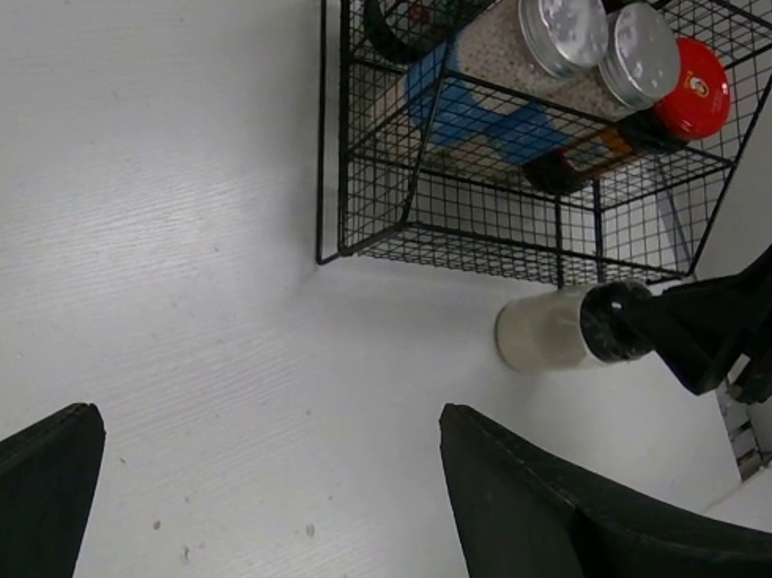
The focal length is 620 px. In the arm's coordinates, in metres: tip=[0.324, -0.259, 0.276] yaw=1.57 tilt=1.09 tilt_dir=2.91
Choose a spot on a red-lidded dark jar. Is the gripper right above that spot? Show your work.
Red-lidded dark jar: pixel (697, 70)
Spot straight below the gripper: (121, 433)
Error right in the picture ≈ 0.319 m
Error up in the picture ≈ 0.222 m
Picture right, in the arm's axes = (cos(yaw), sin(yaw)) = (cos(1.57), sin(1.57)) = (0.001, 1.000)
Picture up, in the arm's axes = (-sin(yaw), cos(yaw)) = (-1.000, 0.001)
Move = error right × picture right + error up × picture up = 0.319 × (0.001, 1.000) + 0.222 × (-1.000, 0.001) = (-0.222, 0.319) m
Target = tip + move = (0.324, -0.259) + (-0.222, 0.319) = (0.102, 0.060) m
Distance to move = √((-0.222)² + 0.319²) = 0.389 m
Lined up (within 0.02 m)? 0.389 ≥ 0.02, so no
